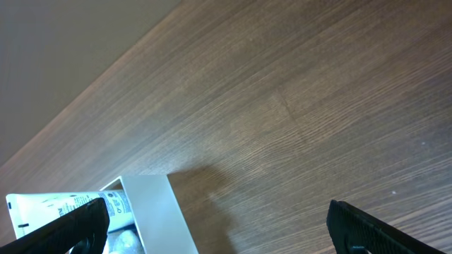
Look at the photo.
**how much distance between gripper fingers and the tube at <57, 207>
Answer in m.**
I'd put it at 0.250 metres.

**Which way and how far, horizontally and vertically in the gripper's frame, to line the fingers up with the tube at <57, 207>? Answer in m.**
It's 0.186 metres left and 0.116 metres down.

